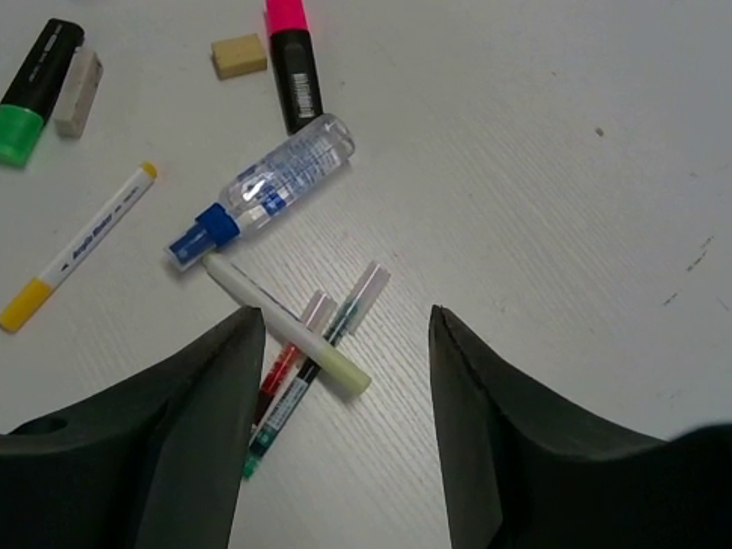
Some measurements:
**Distance the end effector must still advance to draw even with the pale eraser at (79, 88)? Answer in a sentence.**
Only counting the approach direction, the pale eraser at (79, 88) is forward of the fingertip plane by 225 millimetres.

**In a straight line, how far is the yellowish eraser at (240, 55) from the fingertips? Answer in a sentence.**
The Euclidean distance from the gripper fingertips to the yellowish eraser at (240, 55) is 297 millimetres.

**Distance of the white pen at (237, 284) from the gripper fingertips? Answer in a sentence.**
The straight-line distance between the gripper tips and the white pen at (237, 284) is 203 millimetres.

**distance from fingertips to the green highlighter? Answer in a sentence.**
From the fingertips, the distance to the green highlighter comes to 301 millimetres.

**Do we move right or left to line up with the pale eraser at (79, 88)? Answer in a sentence.**
Aligning the TCP with the pale eraser at (79, 88) requires a shift to the left.

